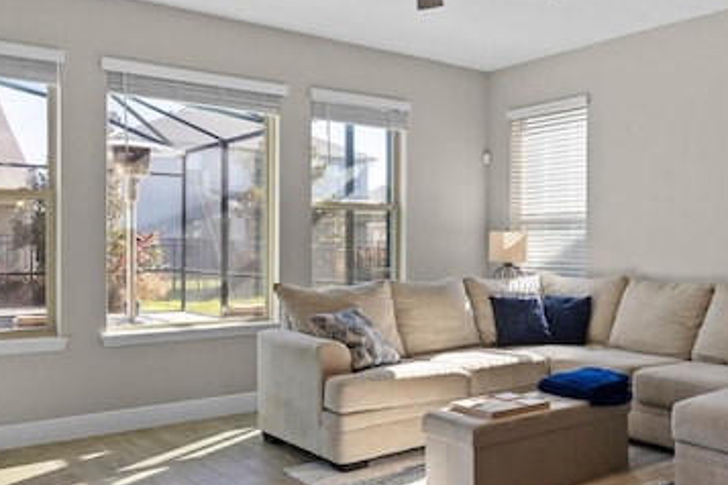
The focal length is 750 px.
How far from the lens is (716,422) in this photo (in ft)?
9.89

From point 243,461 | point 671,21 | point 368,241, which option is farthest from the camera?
point 368,241

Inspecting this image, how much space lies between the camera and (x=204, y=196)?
5584 mm

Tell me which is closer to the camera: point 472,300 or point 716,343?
point 716,343

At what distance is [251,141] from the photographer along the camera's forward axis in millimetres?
5745

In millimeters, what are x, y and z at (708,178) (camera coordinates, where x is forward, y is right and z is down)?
(4884, 2372, -448)

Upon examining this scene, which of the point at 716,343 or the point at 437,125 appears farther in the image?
the point at 437,125

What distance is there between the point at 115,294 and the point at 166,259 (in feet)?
1.37

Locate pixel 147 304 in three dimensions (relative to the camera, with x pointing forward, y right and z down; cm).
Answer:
(530, -142, 42)

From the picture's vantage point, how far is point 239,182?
569 cm

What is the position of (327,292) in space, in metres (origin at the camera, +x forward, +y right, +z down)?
(4.81, -0.22, 0.32)

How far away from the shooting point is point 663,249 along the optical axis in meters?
5.20

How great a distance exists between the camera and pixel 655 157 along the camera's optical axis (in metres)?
5.26

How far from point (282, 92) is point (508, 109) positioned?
2077mm

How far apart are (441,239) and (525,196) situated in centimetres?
83

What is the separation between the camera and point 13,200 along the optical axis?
4862 mm

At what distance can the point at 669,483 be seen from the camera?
3521mm

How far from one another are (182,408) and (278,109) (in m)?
2.22

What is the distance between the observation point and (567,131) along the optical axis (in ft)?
19.8

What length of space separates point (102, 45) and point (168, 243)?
4.36 feet

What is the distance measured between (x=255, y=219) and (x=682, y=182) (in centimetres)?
312

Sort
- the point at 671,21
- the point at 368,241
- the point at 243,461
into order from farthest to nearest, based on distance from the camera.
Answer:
the point at 368,241 → the point at 671,21 → the point at 243,461

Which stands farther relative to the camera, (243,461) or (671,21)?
(671,21)
